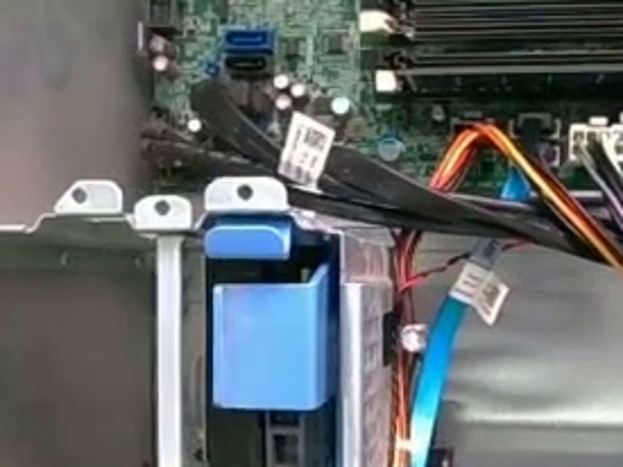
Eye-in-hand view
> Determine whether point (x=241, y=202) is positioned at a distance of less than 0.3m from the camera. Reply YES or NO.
YES
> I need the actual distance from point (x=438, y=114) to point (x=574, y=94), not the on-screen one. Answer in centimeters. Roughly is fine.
About 5cm
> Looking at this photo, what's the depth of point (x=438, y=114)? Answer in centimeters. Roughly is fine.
About 31cm
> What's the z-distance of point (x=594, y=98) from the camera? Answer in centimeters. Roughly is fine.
About 30cm
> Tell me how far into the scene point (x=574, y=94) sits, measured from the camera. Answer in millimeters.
About 304mm
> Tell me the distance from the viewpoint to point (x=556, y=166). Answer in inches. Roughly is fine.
About 12in
